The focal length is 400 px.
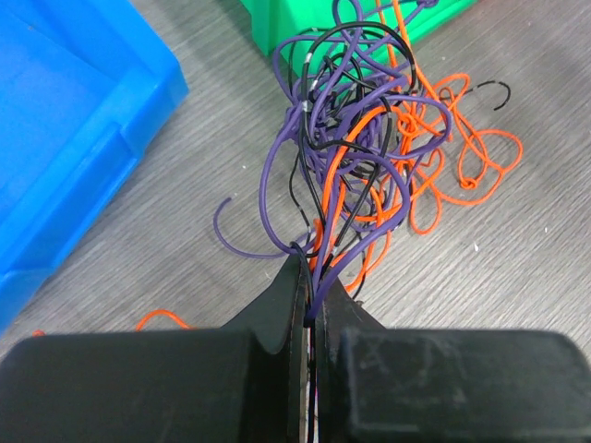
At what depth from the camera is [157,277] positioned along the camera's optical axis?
0.719 feet

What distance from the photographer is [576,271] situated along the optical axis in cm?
23.9

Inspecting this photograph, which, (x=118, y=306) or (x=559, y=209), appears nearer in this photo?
(x=118, y=306)

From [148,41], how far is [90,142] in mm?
48

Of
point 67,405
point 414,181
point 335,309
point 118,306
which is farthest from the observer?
point 414,181

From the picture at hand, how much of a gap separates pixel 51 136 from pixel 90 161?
7.1 centimetres

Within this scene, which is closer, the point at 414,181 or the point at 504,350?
the point at 504,350

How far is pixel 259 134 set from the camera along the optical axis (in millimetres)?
234

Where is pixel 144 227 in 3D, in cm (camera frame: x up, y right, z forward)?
(-0.3, -8.2, 22.2)

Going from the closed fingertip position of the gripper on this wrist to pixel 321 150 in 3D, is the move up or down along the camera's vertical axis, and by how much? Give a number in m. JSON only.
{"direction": "up", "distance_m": 0.044}

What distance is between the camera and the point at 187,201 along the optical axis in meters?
0.226

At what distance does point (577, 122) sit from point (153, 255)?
0.279 meters

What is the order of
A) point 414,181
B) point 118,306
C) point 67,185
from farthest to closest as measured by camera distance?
1. point 414,181
2. point 118,306
3. point 67,185

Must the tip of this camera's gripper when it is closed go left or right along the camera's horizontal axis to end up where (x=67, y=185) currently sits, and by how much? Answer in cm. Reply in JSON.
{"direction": "left", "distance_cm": 10.0}

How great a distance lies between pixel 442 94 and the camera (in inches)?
9.74

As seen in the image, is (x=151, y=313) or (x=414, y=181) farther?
(x=414, y=181)

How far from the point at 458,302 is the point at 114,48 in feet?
0.721

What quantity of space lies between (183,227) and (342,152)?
0.396 feet

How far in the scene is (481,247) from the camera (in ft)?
0.774

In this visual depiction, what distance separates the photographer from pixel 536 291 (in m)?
0.235

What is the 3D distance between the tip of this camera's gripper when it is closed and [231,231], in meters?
0.088

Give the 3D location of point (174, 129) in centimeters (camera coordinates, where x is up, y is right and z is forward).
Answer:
(5.2, -6.8, 23.1)

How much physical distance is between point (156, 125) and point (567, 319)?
0.857 feet

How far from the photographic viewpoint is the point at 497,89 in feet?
0.824

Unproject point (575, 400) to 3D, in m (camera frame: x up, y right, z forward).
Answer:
(-0.014, 0.022, 0.030)

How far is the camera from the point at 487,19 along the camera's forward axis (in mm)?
257

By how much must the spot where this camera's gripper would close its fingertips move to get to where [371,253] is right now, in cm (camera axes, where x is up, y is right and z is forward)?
(0.0, 3.8, 8.0)
